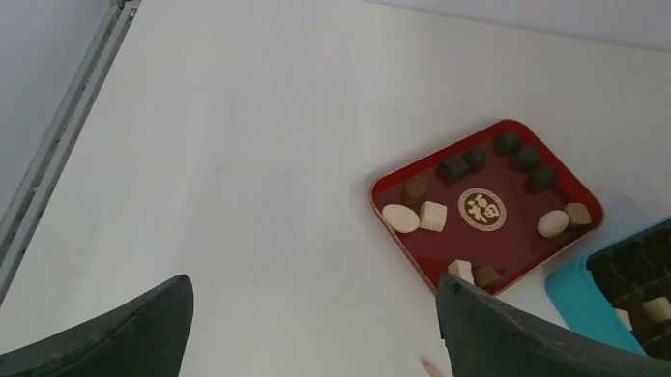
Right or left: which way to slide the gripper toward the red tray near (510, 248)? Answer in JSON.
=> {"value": "right"}
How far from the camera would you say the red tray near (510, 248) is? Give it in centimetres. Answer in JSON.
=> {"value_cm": 45.0}
